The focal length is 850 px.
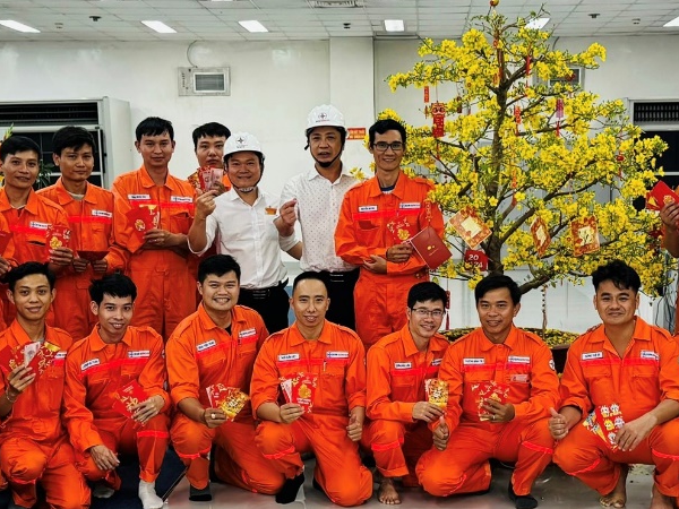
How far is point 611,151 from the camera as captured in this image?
401 cm

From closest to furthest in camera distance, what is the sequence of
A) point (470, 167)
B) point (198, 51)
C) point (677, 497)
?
point (677, 497)
point (470, 167)
point (198, 51)

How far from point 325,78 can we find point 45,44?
4180mm

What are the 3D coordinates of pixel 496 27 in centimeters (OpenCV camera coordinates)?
(82, -118, 435)

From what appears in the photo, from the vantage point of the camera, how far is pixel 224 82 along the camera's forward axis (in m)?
12.8

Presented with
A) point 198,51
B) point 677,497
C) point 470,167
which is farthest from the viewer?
point 198,51

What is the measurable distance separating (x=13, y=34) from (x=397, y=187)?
9657 millimetres

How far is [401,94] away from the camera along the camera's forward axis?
42.2ft

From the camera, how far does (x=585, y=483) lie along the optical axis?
3844 millimetres

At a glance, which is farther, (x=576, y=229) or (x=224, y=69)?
(x=224, y=69)

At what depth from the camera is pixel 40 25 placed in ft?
36.7

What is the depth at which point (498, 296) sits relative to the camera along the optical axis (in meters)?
3.70

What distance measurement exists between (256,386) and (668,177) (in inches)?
422

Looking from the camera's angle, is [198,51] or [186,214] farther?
[198,51]

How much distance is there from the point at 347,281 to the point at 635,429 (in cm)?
171

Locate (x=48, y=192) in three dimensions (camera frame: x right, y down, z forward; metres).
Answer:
(-1.54, -0.33, 4.57)

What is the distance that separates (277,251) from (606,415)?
191 cm

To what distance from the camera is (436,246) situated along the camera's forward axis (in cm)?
402

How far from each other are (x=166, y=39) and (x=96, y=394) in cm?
951

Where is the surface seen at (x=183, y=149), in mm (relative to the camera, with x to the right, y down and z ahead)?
(-2372, -1615, 13092)

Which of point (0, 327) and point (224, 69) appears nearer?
point (0, 327)

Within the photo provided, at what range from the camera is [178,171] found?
13.1 metres

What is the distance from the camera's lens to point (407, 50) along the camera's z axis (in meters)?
12.7
